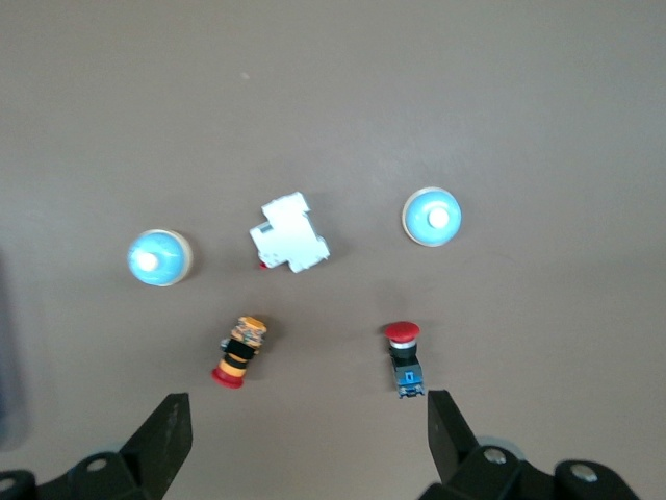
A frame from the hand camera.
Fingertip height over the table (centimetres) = 30
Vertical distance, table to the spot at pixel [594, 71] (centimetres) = 0
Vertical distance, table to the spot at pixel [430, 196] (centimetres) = 2
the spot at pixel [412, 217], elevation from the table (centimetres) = 2
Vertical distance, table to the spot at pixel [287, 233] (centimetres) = 3
